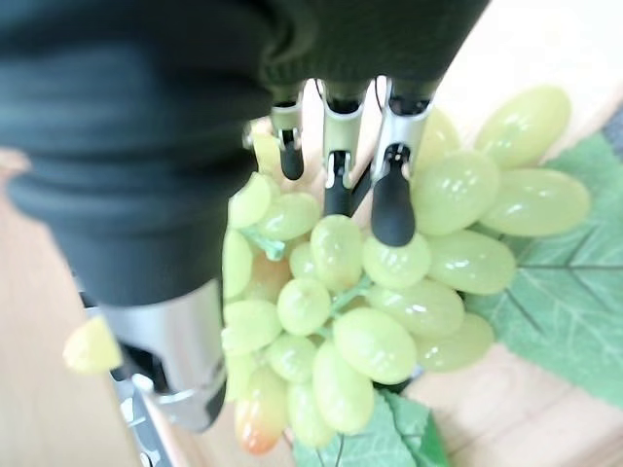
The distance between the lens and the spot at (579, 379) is one hundred forty-nine millimetres.
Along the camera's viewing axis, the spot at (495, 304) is one hundred sixty-five millimetres out.
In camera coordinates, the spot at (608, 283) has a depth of one hundred forty-one millimetres.
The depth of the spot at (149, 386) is seventy-two millimetres.
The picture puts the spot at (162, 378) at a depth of seventy-one millimetres.
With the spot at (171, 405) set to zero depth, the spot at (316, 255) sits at fifty-three millimetres.
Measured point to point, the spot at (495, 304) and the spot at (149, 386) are one hundred sixty-nine millimetres apart.
